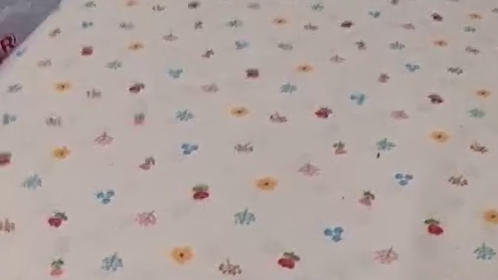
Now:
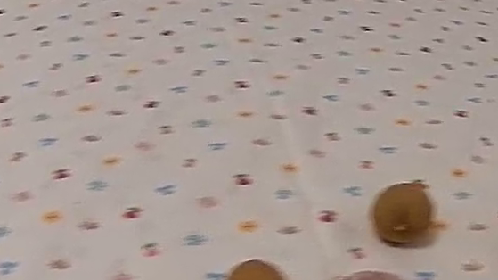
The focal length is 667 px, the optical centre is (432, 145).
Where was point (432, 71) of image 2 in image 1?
out of view
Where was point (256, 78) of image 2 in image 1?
out of view
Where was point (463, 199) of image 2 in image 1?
out of view
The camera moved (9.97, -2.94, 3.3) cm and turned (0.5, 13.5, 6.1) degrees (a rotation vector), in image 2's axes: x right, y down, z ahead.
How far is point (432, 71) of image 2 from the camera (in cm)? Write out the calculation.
In image 1: out of view, so can't triangulate
Depth: about 44.1 cm
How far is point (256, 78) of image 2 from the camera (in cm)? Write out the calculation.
In image 1: out of view, so can't triangulate
Depth: about 38.5 cm
